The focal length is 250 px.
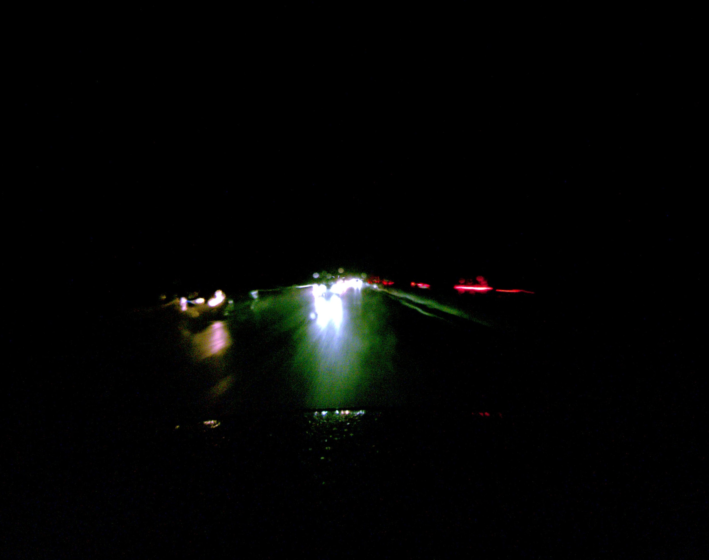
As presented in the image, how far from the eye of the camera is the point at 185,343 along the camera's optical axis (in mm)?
7341

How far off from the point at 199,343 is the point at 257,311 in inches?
292

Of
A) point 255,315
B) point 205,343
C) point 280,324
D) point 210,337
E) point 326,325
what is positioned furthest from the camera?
point 255,315

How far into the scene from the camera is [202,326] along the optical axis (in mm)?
10305

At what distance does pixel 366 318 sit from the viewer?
1068 centimetres

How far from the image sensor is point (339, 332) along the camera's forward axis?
8081 mm

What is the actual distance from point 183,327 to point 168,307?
43.4 ft

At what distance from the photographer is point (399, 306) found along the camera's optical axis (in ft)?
50.7

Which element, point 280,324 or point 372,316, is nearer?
point 280,324

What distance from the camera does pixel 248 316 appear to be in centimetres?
1281

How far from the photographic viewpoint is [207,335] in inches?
333

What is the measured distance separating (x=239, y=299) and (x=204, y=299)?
1972 millimetres

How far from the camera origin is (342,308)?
15.3m

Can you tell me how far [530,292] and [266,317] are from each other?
58.2 feet

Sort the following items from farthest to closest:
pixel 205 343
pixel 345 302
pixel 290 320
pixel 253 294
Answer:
pixel 345 302, pixel 253 294, pixel 290 320, pixel 205 343

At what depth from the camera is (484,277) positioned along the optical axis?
70831 mm

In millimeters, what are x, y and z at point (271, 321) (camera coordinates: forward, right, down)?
(11044, -3748, 1695)

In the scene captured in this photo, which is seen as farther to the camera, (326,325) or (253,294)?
(253,294)

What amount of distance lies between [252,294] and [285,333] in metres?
8.21

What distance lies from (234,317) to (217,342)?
6.18 m

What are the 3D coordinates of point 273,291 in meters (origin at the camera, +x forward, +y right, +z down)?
(44.87, -14.87, 1.52)

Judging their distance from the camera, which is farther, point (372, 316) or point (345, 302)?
point (345, 302)

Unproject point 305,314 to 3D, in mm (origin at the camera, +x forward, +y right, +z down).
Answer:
(13047, -2634, 1647)
